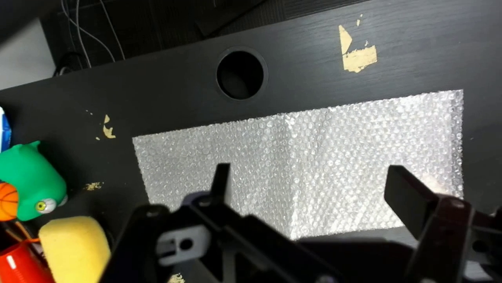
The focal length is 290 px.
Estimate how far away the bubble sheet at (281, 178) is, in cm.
47.5
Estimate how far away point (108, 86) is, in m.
0.468
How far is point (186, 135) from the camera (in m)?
0.473
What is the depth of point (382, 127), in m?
0.449
